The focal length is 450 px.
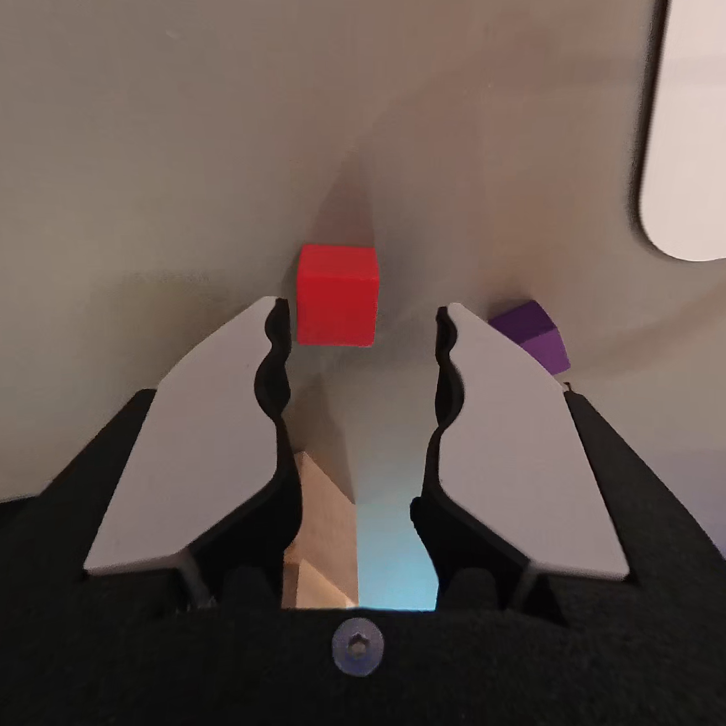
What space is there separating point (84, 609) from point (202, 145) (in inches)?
4.77

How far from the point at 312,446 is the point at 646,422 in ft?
0.513

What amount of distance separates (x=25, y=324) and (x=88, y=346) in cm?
2.2

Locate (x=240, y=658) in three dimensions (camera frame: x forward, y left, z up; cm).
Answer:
(5.0, 1.3, -3.2)

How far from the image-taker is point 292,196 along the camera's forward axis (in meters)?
0.140

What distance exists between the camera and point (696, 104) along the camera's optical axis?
126 millimetres

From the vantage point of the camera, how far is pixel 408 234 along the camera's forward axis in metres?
0.150

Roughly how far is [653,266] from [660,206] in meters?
0.024

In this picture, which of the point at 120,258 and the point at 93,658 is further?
the point at 120,258

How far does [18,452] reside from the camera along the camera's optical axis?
202 mm

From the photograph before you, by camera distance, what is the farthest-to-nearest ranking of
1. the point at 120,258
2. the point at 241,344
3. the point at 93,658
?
the point at 120,258, the point at 241,344, the point at 93,658

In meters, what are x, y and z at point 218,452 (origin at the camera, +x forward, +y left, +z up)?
(0.079, 0.025, -0.015)

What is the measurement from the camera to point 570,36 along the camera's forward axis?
0.118 m

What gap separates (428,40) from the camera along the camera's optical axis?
117 millimetres

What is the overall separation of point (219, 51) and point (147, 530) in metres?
0.120

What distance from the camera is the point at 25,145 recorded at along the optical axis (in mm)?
128

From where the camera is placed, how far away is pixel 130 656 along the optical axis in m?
0.050

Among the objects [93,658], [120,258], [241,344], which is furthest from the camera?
[120,258]

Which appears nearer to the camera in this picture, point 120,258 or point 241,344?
point 241,344

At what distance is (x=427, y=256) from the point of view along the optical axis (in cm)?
15.5

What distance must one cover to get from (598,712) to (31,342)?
198mm

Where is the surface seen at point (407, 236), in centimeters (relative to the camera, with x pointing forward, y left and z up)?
(15.0, -1.5, 4.4)
